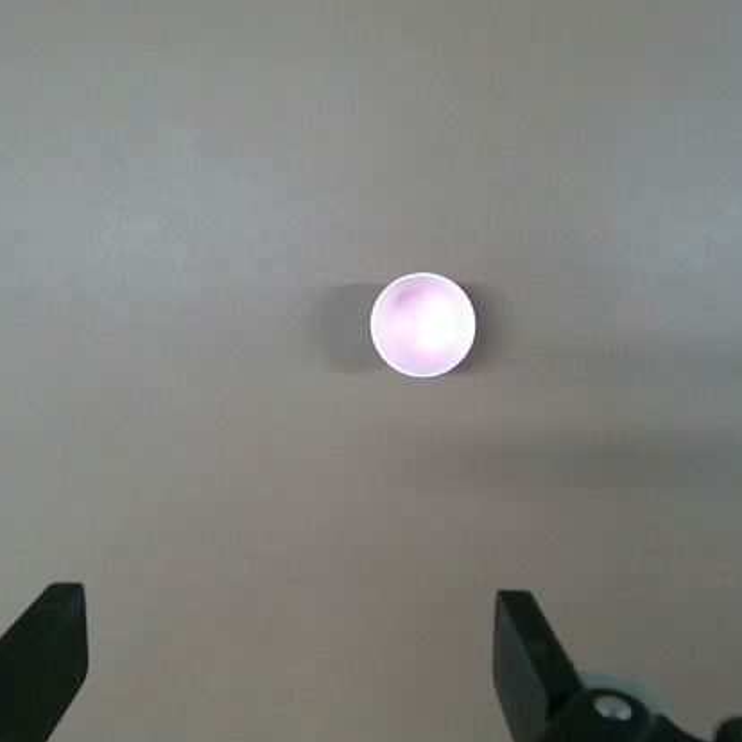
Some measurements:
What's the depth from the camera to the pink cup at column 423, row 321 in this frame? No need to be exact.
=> about 574 mm
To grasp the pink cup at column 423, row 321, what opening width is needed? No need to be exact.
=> about 82 mm
